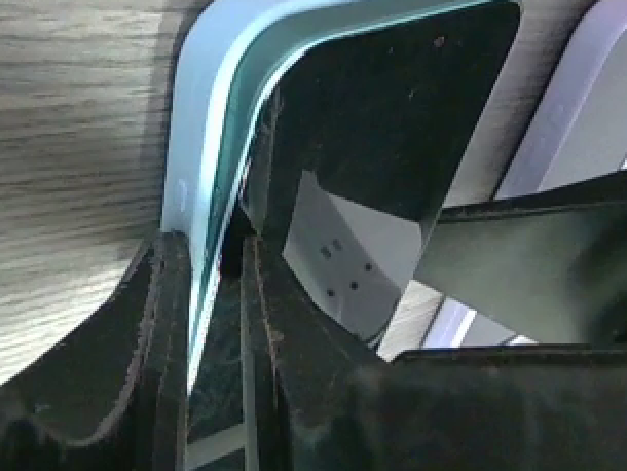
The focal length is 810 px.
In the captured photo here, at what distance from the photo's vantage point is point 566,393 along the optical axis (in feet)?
0.12

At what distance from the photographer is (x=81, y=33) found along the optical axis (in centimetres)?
11.2

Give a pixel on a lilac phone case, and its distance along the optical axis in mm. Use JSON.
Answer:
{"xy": [601, 95], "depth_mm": 251}

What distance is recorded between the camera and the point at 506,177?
0.26 meters

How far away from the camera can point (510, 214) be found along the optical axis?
0.21 meters

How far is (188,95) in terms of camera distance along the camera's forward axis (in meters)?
0.13

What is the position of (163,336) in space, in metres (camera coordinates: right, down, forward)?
(-0.018, 0.012, 0.094)

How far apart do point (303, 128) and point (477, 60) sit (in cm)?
4.5

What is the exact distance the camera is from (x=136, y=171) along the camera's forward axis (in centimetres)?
13.8

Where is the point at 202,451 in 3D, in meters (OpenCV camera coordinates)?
(-0.026, 0.050, 0.192)

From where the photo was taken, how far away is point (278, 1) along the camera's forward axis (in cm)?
12.6

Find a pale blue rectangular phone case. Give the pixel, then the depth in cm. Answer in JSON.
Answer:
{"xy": [202, 75], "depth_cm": 12.5}

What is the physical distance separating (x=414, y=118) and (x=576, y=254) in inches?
3.28

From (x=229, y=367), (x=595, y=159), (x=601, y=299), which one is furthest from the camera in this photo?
(x=595, y=159)

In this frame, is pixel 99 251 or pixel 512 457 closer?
pixel 512 457

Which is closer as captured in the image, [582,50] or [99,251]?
[99,251]

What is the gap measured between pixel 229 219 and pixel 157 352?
52mm

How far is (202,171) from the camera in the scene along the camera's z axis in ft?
0.43

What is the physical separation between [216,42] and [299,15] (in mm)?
15
